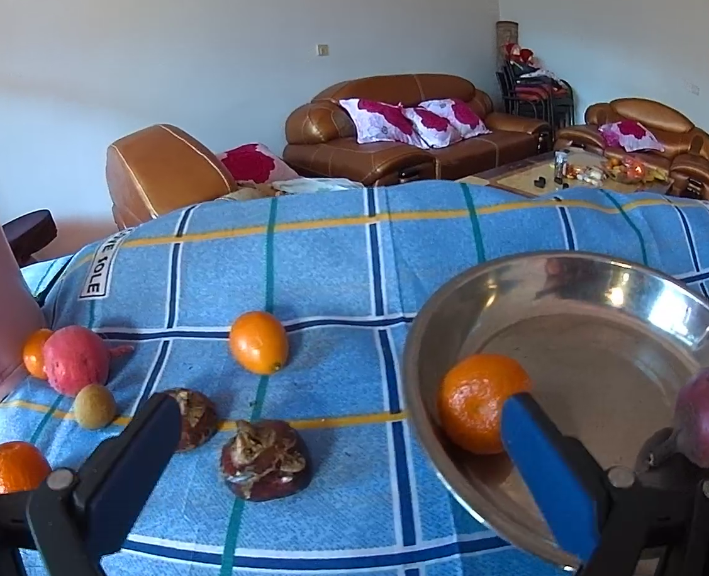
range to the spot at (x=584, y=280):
24.9 cm.
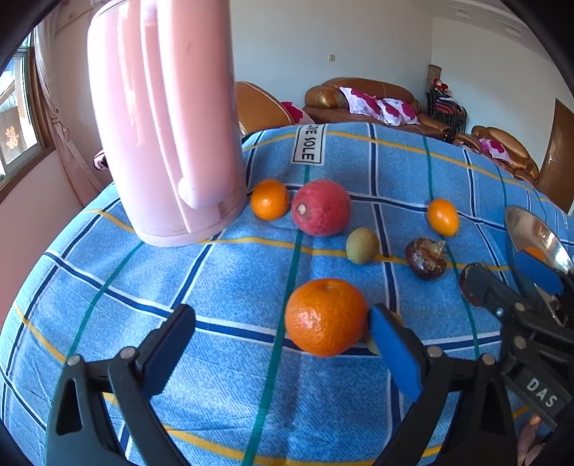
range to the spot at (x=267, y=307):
14.0 cm.
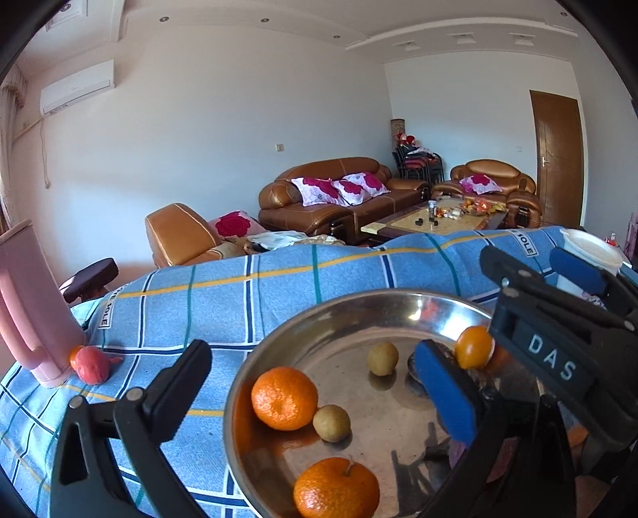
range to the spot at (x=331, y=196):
228.9 cm.
